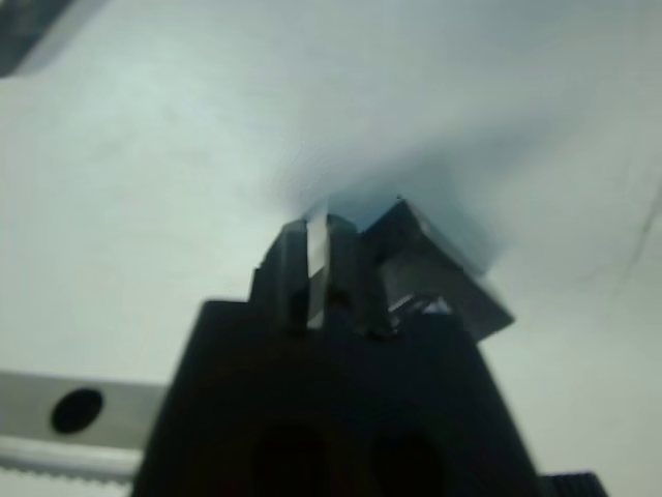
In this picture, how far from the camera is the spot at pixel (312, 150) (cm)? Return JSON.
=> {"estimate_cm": 11.0}
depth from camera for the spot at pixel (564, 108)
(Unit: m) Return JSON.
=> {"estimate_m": 0.099}
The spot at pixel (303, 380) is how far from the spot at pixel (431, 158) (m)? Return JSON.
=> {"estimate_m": 0.093}
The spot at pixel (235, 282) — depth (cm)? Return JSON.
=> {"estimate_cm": 14.4}
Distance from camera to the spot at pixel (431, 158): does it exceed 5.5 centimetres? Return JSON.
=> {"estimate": true}
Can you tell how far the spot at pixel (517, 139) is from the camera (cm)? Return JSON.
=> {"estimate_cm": 10.5}
